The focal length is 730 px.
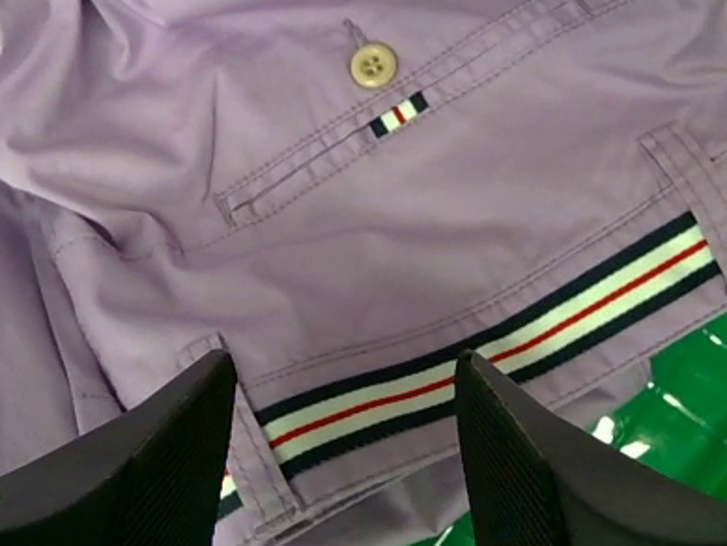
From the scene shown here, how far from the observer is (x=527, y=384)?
211 mm

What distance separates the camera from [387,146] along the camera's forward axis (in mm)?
233

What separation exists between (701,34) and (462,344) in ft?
0.356

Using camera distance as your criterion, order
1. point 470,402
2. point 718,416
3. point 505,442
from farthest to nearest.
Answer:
point 718,416 → point 470,402 → point 505,442

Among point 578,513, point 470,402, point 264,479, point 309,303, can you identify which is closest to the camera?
point 578,513

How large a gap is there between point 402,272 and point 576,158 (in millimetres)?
61

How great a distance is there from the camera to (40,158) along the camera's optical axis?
223mm

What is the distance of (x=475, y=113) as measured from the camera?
22.9 cm

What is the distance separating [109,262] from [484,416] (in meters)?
0.140

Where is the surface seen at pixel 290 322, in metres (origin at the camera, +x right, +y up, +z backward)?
(-0.020, -0.014, -0.201)

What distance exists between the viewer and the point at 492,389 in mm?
117

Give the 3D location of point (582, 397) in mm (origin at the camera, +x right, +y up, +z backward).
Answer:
(66, -37, -220)

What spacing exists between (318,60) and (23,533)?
0.668ft

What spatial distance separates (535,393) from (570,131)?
78mm

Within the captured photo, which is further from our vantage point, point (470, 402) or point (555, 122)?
point (555, 122)

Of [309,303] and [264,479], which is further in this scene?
[309,303]

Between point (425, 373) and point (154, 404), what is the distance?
0.347ft

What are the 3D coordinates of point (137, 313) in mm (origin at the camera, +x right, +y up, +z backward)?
(-63, -11, -203)

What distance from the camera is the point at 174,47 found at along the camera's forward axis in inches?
9.67

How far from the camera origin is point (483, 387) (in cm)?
12.0

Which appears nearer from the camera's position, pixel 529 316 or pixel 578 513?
pixel 578 513

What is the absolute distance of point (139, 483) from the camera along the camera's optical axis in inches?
3.27

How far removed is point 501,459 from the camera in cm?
10.3
